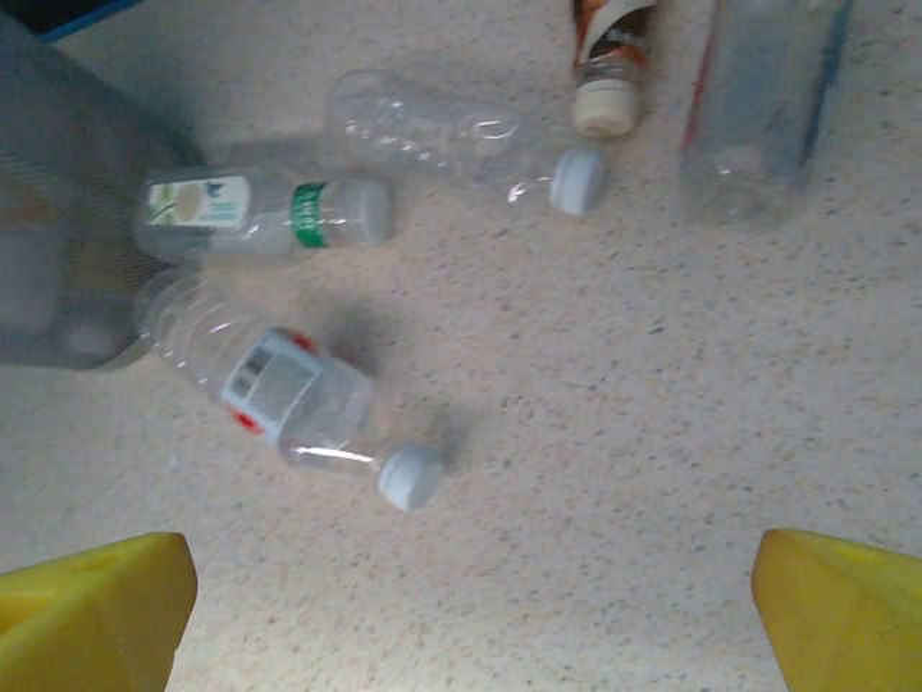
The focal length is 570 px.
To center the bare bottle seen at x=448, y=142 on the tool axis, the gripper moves 1.0 centimeters left and 4.0 centimeters up.
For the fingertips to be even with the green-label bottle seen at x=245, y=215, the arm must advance 26.5 centimeters.
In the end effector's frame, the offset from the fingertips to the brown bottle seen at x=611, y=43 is 7.0 centimeters right, 8.6 centimeters up and 24.4 centimeters forward.
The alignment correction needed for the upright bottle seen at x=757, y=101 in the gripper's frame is 12.0 centimeters right and 6.3 centimeters up.
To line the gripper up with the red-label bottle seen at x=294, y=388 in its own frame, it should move 8.8 centimeters left and 7.1 centimeters down.
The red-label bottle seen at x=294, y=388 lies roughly 21.3 centimeters from the fingertips.
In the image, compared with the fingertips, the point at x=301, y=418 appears higher.
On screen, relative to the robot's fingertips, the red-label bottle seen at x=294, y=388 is higher.
